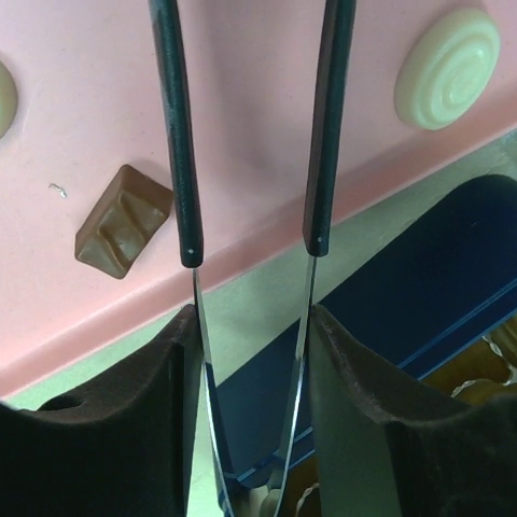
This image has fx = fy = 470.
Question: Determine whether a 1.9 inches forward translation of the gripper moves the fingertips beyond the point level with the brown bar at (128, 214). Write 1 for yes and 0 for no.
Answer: 1

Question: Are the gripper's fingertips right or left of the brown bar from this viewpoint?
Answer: Right

